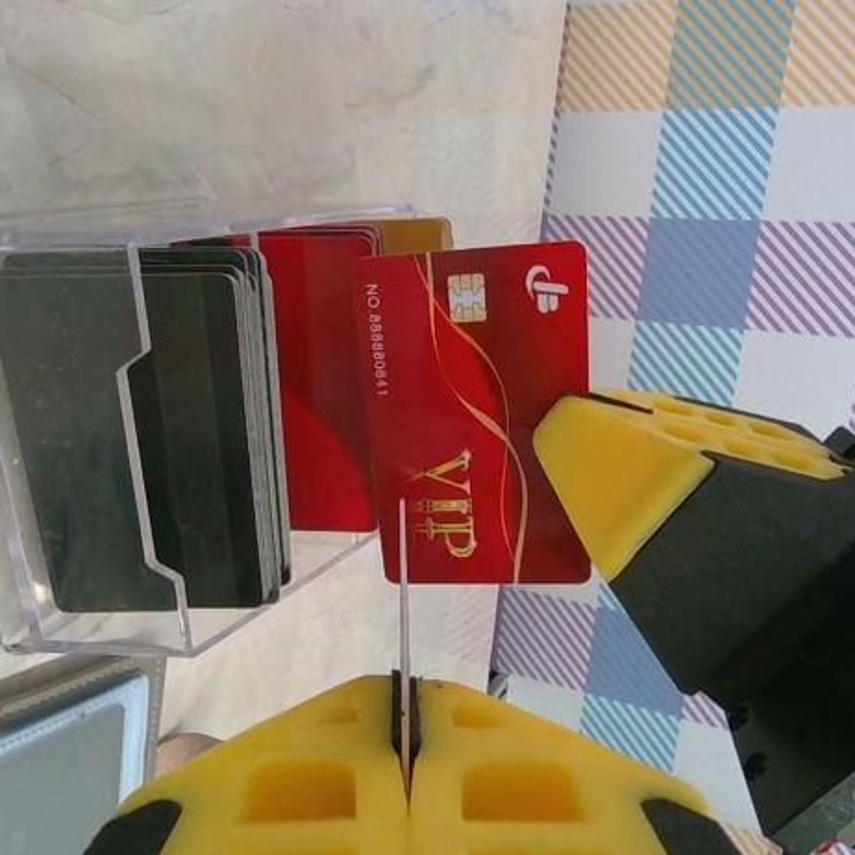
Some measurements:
The alignment correction needed for the red credit card @ (470, 334) in the gripper frame is 1.5 cm right and 2.1 cm up.
Measured along the approach axis, the fingertips are short of the red credit card @ (470, 334) by 9.7 cm.
